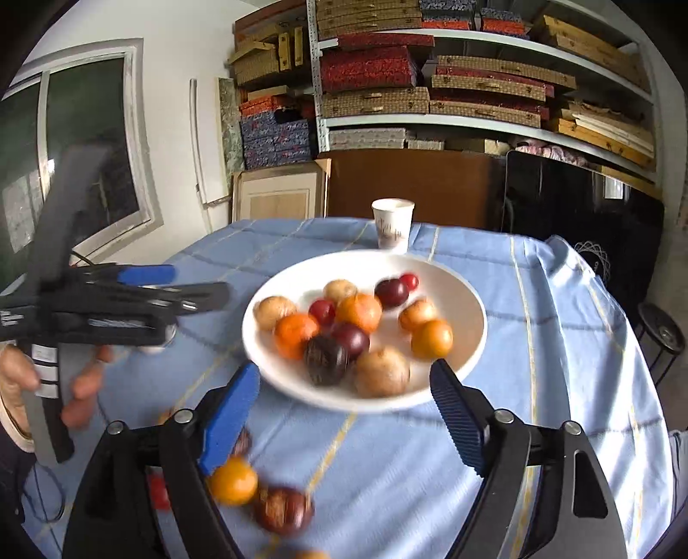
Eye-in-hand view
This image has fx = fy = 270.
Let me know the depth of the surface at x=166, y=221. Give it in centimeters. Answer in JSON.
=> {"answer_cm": 118}
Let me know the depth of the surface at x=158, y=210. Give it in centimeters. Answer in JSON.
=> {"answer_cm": 113}
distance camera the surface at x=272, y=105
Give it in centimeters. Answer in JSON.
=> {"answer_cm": 130}
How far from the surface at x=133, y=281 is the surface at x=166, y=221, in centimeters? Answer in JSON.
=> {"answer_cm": 135}
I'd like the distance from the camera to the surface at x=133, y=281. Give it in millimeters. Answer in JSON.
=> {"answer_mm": 172}
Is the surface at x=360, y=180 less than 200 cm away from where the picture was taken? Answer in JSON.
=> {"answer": true}
